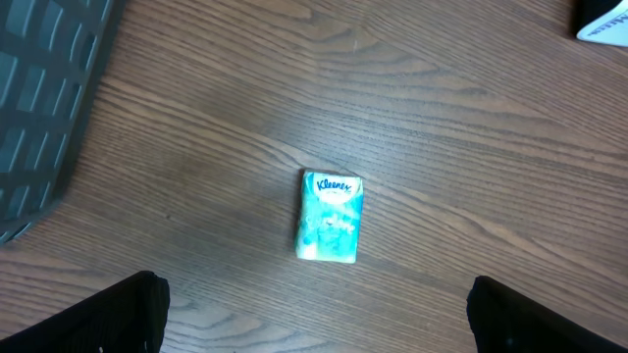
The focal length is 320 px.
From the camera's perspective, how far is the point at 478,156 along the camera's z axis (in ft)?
1.030

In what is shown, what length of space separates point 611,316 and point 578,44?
0.959 ft

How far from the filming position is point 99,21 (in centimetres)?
21.8

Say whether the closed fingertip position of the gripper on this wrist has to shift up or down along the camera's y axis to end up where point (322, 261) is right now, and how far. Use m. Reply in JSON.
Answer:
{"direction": "down", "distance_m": 0.045}

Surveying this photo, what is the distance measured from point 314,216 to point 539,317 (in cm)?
20.5

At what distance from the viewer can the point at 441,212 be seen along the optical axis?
0.312 meters

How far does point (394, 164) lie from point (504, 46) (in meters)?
0.161

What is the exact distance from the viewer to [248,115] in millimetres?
283

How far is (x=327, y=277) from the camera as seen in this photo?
11.83 inches

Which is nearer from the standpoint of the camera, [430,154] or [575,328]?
[575,328]

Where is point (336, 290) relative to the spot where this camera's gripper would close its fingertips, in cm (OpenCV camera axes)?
(2.1, 7.4, 20.7)

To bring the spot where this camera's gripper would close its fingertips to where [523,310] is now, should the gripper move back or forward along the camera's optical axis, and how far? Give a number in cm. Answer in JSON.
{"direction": "back", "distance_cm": 2.3}

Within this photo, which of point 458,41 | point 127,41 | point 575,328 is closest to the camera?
point 575,328

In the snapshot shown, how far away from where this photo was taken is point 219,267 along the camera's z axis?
0.943ft

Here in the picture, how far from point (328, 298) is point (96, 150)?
24.4 centimetres

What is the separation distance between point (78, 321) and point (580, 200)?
16.61 inches

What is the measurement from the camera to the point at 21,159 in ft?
0.600

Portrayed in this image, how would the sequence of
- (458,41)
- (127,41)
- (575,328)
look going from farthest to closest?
(458,41) → (127,41) → (575,328)

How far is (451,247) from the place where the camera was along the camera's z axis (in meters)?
0.315

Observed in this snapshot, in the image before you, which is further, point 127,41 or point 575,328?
point 127,41

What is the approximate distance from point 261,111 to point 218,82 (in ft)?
0.146

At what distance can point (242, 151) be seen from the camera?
0.933 feet

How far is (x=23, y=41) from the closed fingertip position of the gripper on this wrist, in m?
0.188

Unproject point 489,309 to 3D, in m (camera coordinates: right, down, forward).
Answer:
(0.047, 0.035, 0.085)

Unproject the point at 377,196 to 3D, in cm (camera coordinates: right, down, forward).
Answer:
(5.9, 1.8, 30.3)

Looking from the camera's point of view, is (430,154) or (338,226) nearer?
(338,226)

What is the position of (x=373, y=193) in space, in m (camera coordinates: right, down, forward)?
(0.055, 0.015, 0.302)
